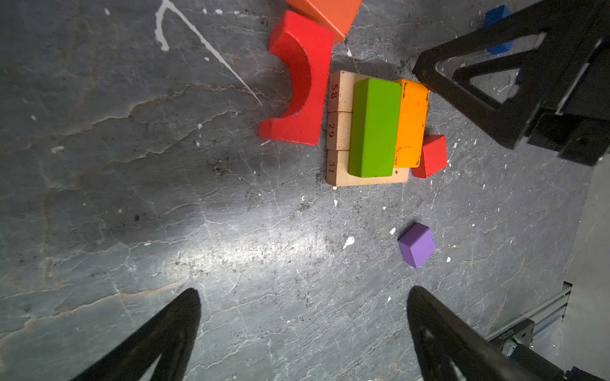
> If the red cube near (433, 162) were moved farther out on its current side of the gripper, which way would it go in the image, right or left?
Right
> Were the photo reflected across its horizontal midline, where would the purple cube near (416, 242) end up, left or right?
Right
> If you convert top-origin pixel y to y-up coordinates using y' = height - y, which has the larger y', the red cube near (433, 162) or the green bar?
The green bar
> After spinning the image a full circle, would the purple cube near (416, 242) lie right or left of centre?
Right
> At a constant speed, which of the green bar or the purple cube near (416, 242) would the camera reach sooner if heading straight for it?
The green bar
